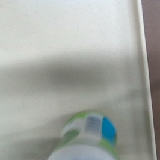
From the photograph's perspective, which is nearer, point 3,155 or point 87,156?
point 87,156

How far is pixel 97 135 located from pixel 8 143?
0.372ft

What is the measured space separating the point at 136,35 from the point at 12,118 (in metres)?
0.14

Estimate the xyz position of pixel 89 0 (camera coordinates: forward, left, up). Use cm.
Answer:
(19.5, -0.8, 6.5)

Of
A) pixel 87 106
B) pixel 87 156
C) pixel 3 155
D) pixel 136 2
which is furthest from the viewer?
pixel 3 155

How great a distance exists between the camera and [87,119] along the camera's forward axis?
0.20m

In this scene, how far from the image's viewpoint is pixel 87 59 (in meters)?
0.21

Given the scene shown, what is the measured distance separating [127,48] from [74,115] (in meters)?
0.08

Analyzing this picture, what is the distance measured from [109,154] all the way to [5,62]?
0.422 feet

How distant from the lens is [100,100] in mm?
214

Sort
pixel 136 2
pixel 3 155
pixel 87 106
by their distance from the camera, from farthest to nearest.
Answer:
pixel 3 155
pixel 87 106
pixel 136 2

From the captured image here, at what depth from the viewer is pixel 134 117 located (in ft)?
0.70

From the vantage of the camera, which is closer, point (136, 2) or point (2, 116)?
point (136, 2)

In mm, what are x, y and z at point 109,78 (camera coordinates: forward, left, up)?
(208, -26, 1)

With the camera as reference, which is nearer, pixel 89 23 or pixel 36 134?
pixel 89 23

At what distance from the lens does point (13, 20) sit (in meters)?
0.21

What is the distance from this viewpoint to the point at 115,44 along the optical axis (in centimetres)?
20.0

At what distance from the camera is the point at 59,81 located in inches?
8.45

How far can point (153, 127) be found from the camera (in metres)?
0.21

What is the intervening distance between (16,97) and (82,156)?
10.9cm

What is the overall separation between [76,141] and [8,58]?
0.348 ft

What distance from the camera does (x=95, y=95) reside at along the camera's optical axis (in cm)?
21.3

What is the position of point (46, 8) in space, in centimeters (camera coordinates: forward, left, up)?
(20.1, 2.8, 6.0)
